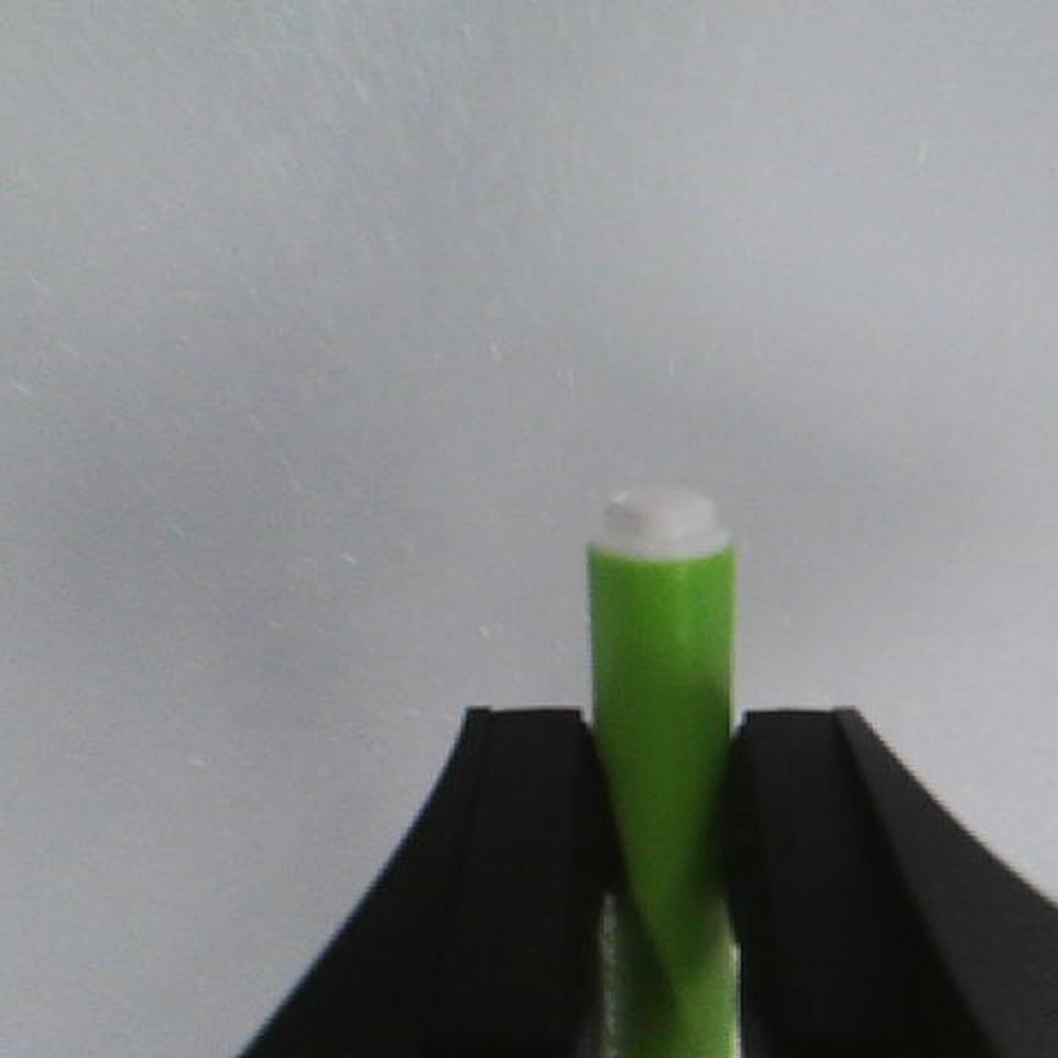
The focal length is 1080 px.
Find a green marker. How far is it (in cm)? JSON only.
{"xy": [660, 563], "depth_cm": 9.8}
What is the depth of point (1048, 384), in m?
0.18
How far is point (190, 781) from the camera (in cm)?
18.3
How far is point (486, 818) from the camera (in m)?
0.09
